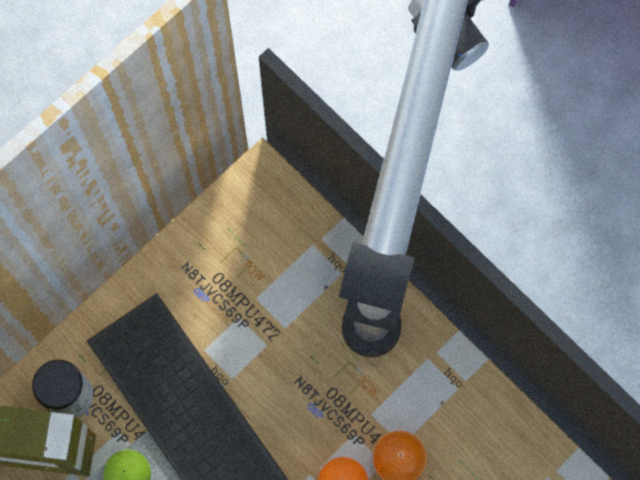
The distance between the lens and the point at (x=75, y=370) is 2.2 meters.
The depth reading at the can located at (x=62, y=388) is 2.2 meters.
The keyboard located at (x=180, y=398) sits 2.3 meters from the camera.
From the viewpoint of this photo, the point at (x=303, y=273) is 2.3 meters away.
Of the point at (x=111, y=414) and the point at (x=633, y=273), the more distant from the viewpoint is the point at (x=633, y=273).
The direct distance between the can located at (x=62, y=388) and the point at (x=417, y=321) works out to 0.5 meters.
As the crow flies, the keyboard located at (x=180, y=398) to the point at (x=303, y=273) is 0.3 meters.
